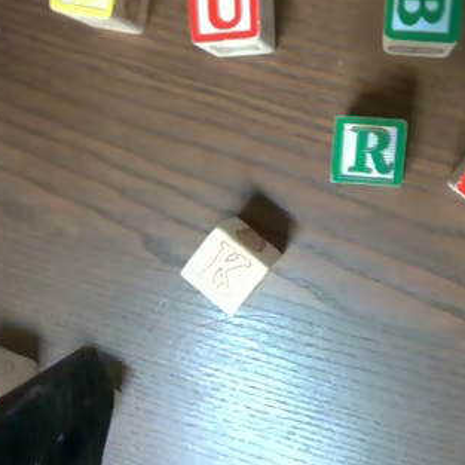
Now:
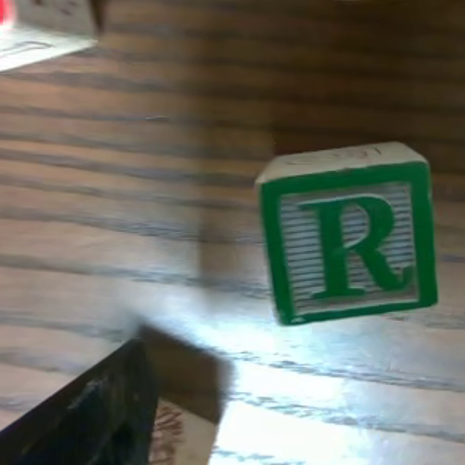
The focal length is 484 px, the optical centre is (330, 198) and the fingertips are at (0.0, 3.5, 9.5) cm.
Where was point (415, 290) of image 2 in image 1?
[392, 175]
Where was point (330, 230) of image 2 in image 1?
[361, 141]
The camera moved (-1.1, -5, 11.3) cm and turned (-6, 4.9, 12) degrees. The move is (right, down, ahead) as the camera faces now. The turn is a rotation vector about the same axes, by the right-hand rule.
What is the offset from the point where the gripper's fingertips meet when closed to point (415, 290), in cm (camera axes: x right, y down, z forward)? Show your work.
Same point in image 1: (392, 175)
Lens distortion: small
Corrected for the turn = (392, 175) rotated by (6, -4.9, -12) degrees = (340, 116)
Disparity in y = 116 - 290 = -174 px
Pixels from centre = 116 - 198 = -82 px
Depth = (focal length · move down - pixels from centre · move ahead) / disparity = (484 · (-5) - (-82) · 11.3) / (-174) = (-2420 - (-926.6)) / (-174) = -1493.4 / (-174) = 8.6 cm
Right of the camera = (x - centre x) · depth / focal length = (415 - 330) · 8.6 / 484 = 1.5 cm
Down from the camera = (y - centre y) · depth / focal length = (290 - 198) · 8.6 / 484 = 1.6 cm
Offset = (right, down, depth) - fingertips = (1.5, 1.6, 8.6) - (0.0, 3.5, 9.5) = (1.5, -1.9, -0.9) cm
Would the fingertips close on that exact spot? no
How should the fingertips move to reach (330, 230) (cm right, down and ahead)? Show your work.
Same point in image 1: (361, 141)
Lens distortion: small
Corrected for the turn = (361, 141) rotated by (6, -4.9, -12) degrees = (302, 88)
Disparity in y = 88 - 230 = -142 px
Pixels from centre = 88 - 198 = -110 px
Depth = (focal length · move down - pixels from centre · move ahead) / disparity = (484 · (-5) - (-110) · 11.3) / (-142) = (-2420 - (-1243)) / (-142) = -1177 / (-142) = 8.3 cm
Right of the camera = (x - centre x) · depth / focal length = (330 - 330) · 8.3 / 484 = 0.0 cm
Down from the camera = (y - centre y) · depth / focal length = (230 - 198) · 8.3 / 484 = 0.5 cm
Offset = (right, down, depth) - fingertips = (0.0, 0.5, 8.3) - (0.0, 3.5, 9.5) = (0.0, -3.0, -1.2) cm
Would the fingertips close on that exact spot? no
